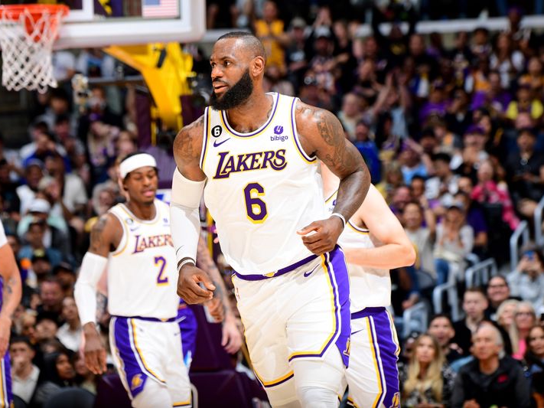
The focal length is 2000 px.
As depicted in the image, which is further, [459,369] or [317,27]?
[317,27]

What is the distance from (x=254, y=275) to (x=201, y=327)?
699 centimetres

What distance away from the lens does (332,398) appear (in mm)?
10647

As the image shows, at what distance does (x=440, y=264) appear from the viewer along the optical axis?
24160 millimetres

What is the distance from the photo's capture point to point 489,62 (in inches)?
1248

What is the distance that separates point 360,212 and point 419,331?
8.54 meters

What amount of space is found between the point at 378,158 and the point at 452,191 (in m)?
1.49

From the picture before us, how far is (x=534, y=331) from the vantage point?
731 inches

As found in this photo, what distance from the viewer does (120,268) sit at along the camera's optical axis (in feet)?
49.9

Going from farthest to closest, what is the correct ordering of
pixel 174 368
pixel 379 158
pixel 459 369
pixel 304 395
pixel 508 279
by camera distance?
pixel 379 158, pixel 508 279, pixel 459 369, pixel 174 368, pixel 304 395

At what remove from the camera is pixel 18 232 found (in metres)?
26.3

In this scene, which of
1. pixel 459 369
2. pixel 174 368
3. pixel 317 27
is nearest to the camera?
pixel 174 368

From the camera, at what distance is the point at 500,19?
1373 inches

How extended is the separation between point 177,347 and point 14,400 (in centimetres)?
378

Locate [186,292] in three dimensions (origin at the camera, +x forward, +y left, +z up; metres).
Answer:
(10.87, 0.47, -0.48)

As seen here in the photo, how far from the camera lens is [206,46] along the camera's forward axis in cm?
3632

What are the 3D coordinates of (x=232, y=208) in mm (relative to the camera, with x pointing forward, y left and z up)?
(11080, 221, -25)

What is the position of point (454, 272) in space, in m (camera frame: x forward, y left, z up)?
(23.92, -2.18, -0.82)

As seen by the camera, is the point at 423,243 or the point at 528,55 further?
the point at 528,55

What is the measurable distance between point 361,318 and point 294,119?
2638 millimetres

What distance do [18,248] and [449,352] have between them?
265 inches

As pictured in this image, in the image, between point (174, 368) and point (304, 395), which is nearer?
point (304, 395)

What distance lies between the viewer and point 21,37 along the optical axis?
17.3 meters
